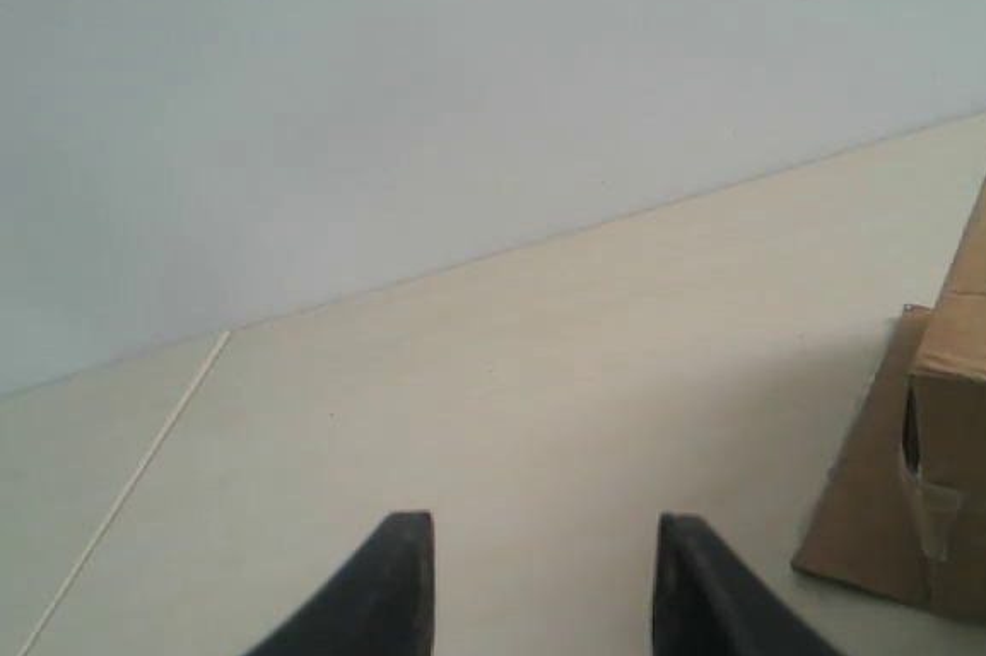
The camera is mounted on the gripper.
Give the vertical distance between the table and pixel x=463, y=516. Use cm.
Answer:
0.0
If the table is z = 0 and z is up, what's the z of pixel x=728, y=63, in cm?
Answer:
9.2
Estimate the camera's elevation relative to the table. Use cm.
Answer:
27.6
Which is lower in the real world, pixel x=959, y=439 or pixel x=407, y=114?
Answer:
pixel x=959, y=439
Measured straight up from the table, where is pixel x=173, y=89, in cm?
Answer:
20.4
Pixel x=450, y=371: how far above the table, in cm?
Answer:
0.0
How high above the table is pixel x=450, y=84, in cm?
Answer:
14.4
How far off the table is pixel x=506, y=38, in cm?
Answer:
16.2
